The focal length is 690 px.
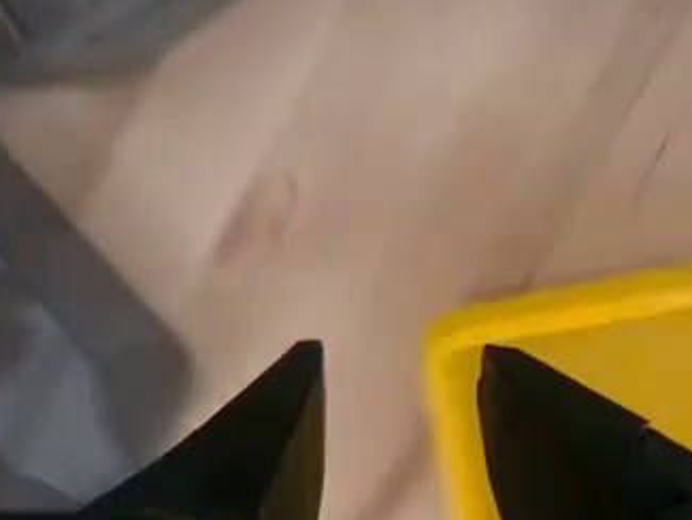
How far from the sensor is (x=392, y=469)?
230 millimetres

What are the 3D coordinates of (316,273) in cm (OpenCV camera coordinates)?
(-1.0, 0.4, 22.1)

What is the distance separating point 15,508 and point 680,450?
233 millimetres

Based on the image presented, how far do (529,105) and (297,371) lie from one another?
14.9 cm

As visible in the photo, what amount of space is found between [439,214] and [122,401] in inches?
4.80

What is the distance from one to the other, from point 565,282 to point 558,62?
0.223 ft

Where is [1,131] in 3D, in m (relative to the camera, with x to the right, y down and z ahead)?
(-0.110, -0.041, 0.218)

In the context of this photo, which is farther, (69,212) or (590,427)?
(69,212)

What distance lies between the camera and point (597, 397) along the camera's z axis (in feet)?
0.28

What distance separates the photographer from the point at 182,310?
22.5 cm

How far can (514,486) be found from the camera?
0.09 meters

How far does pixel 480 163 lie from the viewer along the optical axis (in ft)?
0.70

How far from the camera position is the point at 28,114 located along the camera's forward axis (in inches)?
8.54

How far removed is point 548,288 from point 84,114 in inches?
6.19

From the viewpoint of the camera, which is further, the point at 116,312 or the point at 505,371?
the point at 116,312

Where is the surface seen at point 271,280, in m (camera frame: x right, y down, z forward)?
(-0.024, 0.006, 0.222)

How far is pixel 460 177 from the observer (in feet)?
0.70

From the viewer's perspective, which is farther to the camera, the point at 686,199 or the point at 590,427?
the point at 686,199

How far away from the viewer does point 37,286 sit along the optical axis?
0.739 ft

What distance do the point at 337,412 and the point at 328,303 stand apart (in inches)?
1.44

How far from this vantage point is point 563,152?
0.697ft
